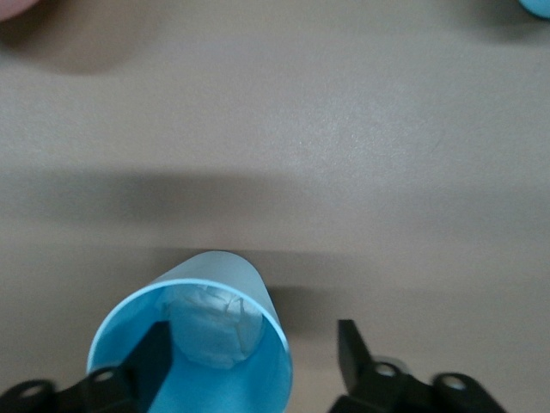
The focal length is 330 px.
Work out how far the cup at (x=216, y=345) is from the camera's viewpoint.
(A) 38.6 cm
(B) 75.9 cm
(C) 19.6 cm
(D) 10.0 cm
(C) 19.6 cm
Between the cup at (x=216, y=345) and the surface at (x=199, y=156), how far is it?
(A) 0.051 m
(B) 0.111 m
(B) 0.111 m
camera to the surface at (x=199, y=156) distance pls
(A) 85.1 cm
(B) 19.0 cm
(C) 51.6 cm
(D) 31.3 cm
(B) 19.0 cm
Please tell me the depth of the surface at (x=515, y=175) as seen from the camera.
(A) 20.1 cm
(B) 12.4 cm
(A) 20.1 cm
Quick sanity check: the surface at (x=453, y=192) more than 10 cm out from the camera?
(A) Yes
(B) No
(A) Yes
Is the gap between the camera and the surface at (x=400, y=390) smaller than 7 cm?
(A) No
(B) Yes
(A) No
